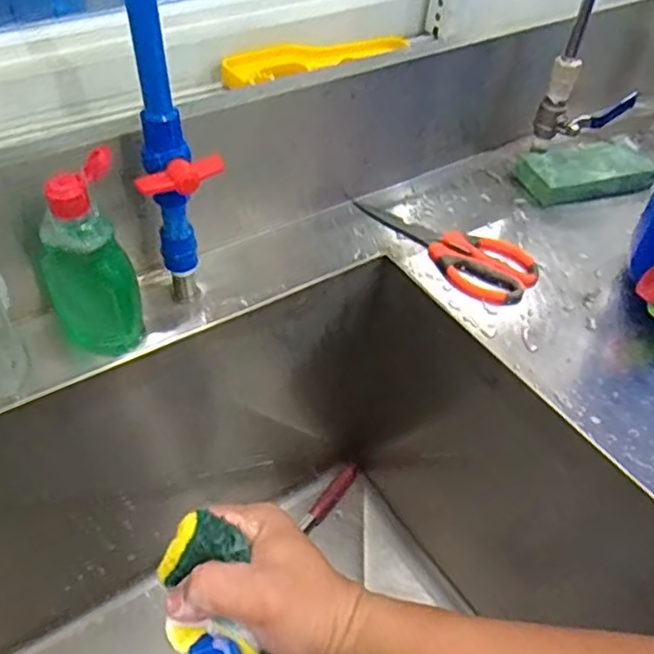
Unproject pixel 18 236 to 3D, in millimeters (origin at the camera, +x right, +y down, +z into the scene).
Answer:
(-238, -70, 501)

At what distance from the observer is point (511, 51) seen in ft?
2.202

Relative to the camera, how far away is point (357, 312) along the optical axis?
693 mm

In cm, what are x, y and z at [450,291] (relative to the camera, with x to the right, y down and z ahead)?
(12.0, -3.4, 62.6)

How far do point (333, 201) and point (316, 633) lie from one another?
47.6cm

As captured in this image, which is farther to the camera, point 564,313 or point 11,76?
point 564,313

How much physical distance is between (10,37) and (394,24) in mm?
390

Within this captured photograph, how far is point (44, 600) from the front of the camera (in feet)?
2.749

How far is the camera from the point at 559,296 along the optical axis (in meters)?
0.631

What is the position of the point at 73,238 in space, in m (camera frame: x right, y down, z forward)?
(-0.181, -0.064, 0.465)

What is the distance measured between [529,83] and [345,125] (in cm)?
23.0

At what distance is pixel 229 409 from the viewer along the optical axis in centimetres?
100.0

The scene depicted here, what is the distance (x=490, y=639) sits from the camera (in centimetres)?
31.7

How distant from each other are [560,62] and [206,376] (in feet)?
2.093

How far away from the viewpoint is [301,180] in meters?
0.662

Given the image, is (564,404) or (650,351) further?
(650,351)

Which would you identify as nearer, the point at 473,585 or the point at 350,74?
the point at 350,74

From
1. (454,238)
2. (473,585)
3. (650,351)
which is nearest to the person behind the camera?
(650,351)

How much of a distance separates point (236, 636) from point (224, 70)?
0.483 metres

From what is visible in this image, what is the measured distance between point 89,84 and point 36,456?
1.699 feet

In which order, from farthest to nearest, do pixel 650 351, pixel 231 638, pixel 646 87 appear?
pixel 646 87 → pixel 650 351 → pixel 231 638

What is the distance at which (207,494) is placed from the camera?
0.935 metres

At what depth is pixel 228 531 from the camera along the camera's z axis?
1.095 ft
